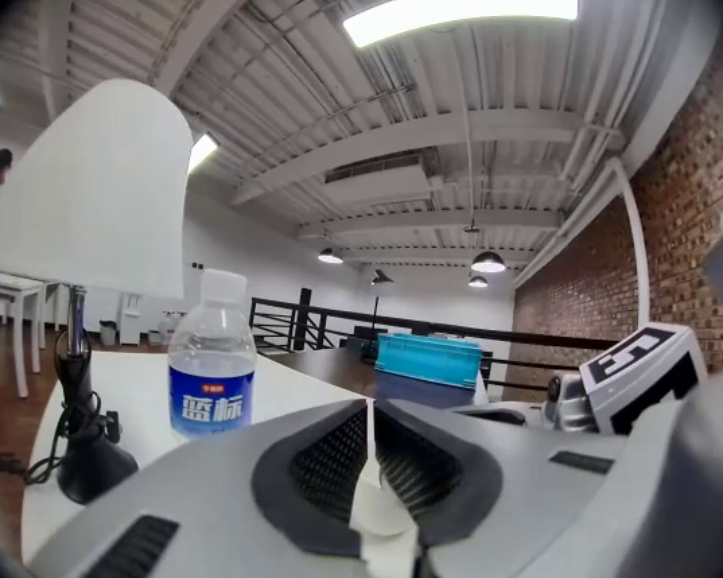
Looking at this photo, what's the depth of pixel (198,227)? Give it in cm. 284.1 cm
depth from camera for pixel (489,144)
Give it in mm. 1728 mm
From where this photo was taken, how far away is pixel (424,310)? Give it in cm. 533.3 cm
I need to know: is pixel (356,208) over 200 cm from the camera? yes
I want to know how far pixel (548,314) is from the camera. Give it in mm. 2847 mm
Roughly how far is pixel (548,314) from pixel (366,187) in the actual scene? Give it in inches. 148.1 in
